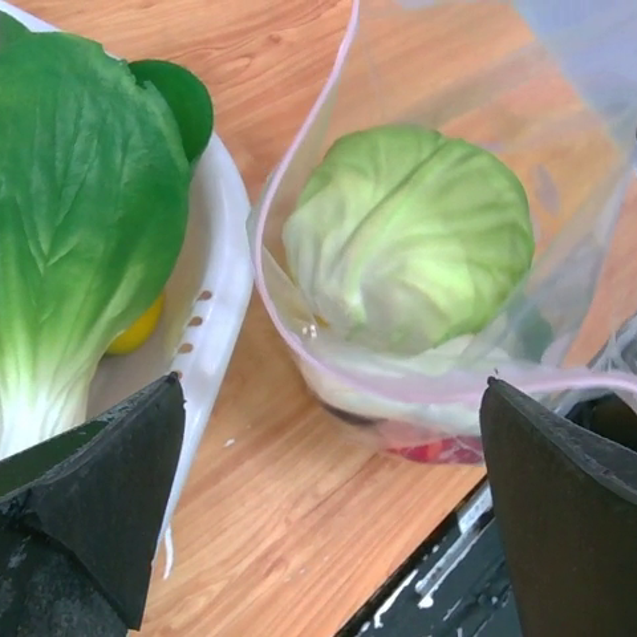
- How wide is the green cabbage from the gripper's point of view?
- approx. 85 mm
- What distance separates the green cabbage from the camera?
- approx. 199 mm
